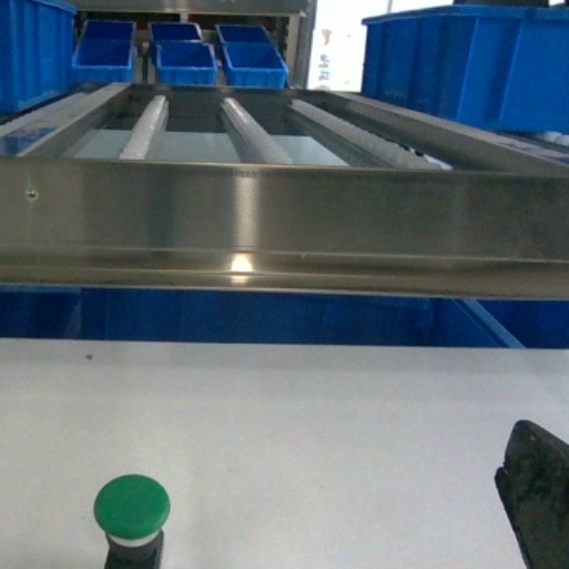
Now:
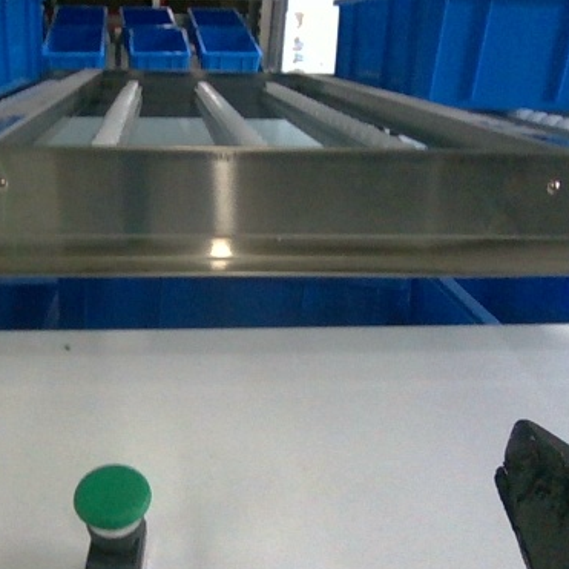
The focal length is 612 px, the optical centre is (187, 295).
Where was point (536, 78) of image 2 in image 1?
[565, 101]
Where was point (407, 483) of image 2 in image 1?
[425, 505]
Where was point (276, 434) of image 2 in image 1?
[295, 450]
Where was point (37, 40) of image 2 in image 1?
[67, 53]
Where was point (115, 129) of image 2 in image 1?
[142, 143]
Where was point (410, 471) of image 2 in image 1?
[429, 492]
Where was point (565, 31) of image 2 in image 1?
out of view
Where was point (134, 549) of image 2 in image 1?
[151, 560]
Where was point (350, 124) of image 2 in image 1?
[375, 143]
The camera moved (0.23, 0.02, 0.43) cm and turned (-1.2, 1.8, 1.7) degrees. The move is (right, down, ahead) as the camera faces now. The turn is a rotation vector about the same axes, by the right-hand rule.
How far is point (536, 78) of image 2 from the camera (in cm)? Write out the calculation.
In image 1: (565, 101)
Lens distortion: small
With the camera's turn undone = (565, 101) rotated by (1.2, -1.8, -1.7) degrees = (535, 80)
Parallax in y = 80 - 78 = 2 px, too small to triangulate
Depth ≈ 90.5 cm
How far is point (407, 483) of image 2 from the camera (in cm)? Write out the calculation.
In image 1: (425, 505)
Lens distortion: small
With the camera's turn undone = (425, 505) rotated by (1.2, -1.8, -1.7) degrees = (407, 482)
Parallax in y = 482 - 483 = -1 px, too small to triangulate
Depth ≈ 40.5 cm
